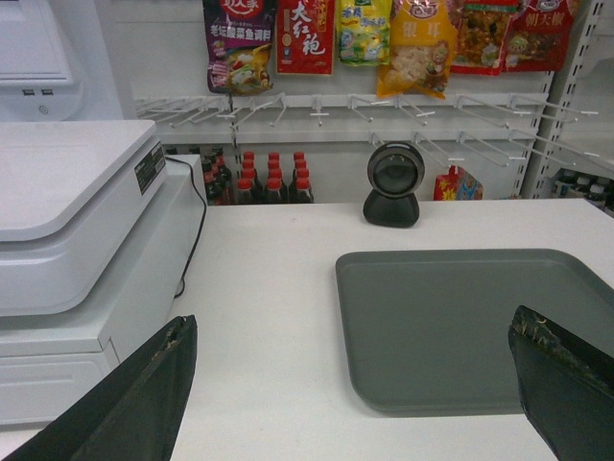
Only counting the approach direction, the tray is forward of the fingertip plane by two hundred sixty-eight millimetres.
Horizontally, the tray is offset from the gripper to the right.
